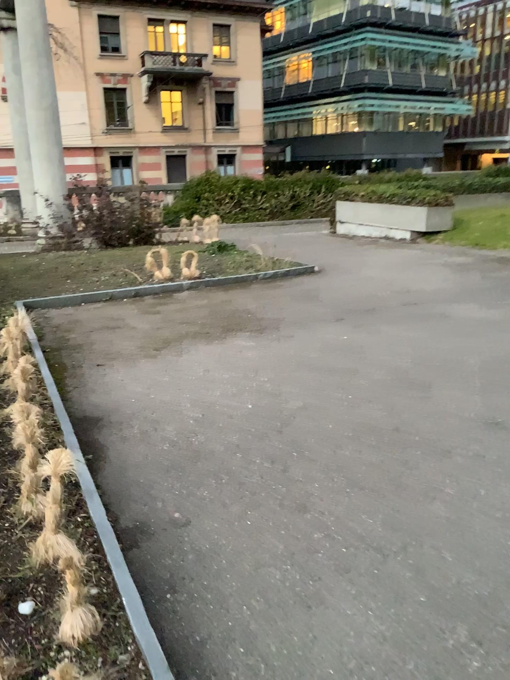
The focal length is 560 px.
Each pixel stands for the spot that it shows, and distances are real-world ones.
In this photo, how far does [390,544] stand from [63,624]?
120 centimetres

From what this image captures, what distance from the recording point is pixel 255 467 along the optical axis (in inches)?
109

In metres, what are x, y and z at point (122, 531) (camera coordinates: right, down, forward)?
(-0.53, 0.81, 2.29)

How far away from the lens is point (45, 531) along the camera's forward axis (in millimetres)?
2090

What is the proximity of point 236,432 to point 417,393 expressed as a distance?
3.93ft

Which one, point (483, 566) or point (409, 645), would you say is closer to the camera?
point (409, 645)

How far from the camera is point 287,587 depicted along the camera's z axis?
6.53 feet

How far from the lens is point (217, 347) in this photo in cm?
444

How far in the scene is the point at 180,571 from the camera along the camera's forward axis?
6.80 feet

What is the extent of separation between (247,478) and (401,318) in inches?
109

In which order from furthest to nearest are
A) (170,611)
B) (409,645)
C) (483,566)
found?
(483,566)
(170,611)
(409,645)

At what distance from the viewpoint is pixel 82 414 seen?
3.37 metres

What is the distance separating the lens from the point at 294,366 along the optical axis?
158 inches

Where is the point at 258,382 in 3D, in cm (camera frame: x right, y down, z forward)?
(3, 33, 376)

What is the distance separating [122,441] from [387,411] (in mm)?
1517

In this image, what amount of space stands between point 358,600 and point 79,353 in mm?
3115

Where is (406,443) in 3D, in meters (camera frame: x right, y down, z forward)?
(0.79, 0.58, 2.92)

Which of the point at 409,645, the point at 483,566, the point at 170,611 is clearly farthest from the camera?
the point at 483,566

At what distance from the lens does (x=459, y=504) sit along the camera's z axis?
240 centimetres

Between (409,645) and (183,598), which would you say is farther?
(183,598)

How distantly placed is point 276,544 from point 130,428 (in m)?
1.30

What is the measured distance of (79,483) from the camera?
2.29m
